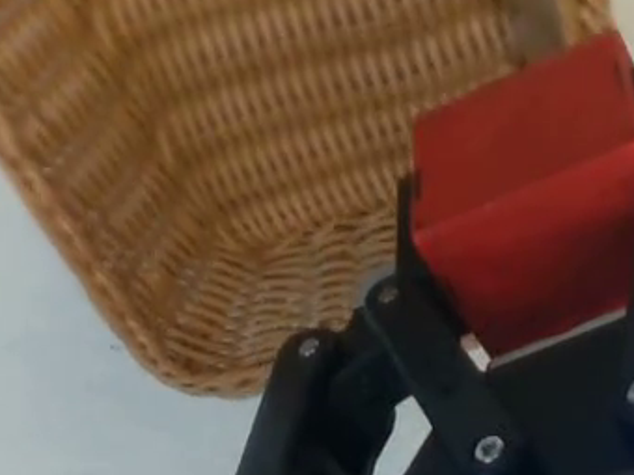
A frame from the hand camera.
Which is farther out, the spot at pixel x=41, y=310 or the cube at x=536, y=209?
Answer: spot at pixel x=41, y=310
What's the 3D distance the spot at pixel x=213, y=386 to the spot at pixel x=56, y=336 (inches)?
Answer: 4.4
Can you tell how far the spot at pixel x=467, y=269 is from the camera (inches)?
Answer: 7.4
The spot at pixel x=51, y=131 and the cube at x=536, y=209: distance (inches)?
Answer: 9.5
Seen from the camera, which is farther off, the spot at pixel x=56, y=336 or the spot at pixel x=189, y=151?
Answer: spot at pixel x=56, y=336
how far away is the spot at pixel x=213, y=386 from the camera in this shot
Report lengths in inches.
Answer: 17.0
